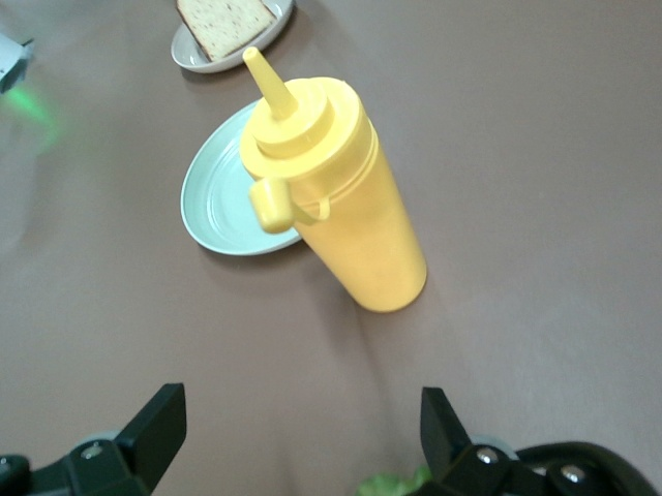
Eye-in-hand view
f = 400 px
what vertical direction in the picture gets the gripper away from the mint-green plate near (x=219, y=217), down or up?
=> down
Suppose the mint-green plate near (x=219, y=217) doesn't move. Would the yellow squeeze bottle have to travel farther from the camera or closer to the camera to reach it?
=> farther
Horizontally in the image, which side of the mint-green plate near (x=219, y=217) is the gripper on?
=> right
